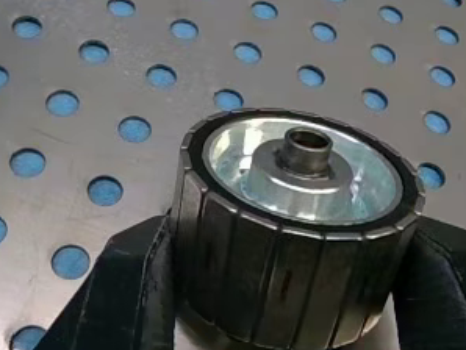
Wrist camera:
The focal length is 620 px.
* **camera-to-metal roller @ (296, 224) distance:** 3 inches
